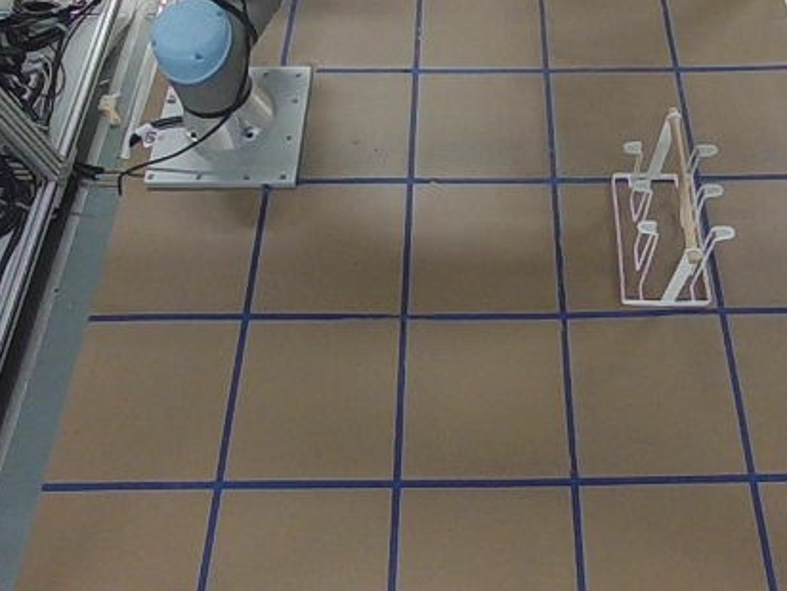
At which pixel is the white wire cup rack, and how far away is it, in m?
(665, 243), 1.113 m
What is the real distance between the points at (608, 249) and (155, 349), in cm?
69.9
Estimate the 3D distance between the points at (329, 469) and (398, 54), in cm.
74.0
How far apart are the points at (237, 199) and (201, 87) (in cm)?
19.7
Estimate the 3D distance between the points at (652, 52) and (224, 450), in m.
0.980
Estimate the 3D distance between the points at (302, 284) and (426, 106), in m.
0.388
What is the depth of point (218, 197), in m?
1.163
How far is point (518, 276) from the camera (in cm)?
109.1
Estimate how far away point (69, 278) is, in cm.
198.1
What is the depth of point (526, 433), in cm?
97.4
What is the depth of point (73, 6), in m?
2.264
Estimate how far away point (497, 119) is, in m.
1.244
